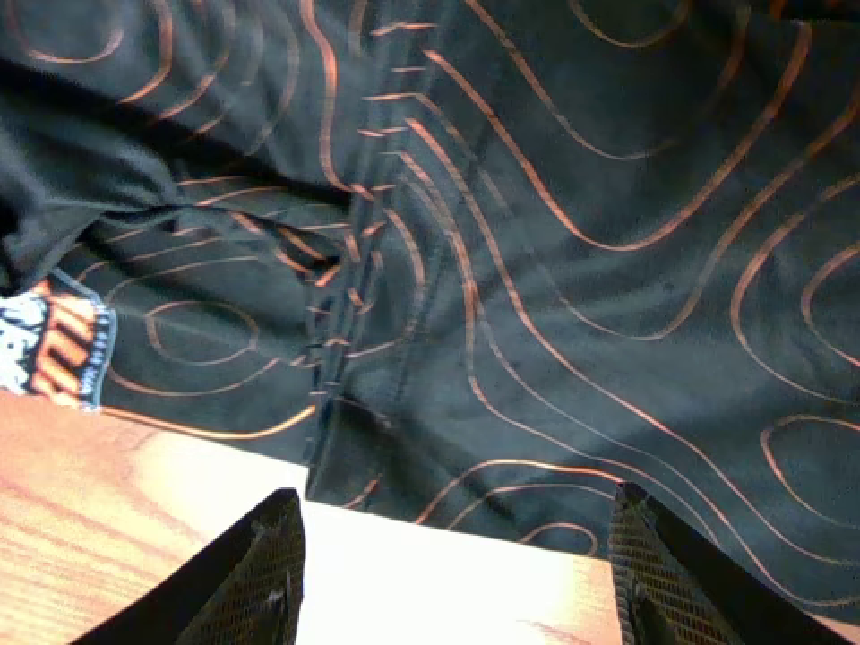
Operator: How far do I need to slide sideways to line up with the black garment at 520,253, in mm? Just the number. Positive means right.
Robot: 19
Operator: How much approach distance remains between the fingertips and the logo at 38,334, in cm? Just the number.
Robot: 10.8
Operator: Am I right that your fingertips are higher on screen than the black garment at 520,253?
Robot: no
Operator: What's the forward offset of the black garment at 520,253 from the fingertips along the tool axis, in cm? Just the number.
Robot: 9.4
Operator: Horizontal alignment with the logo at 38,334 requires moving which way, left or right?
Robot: left
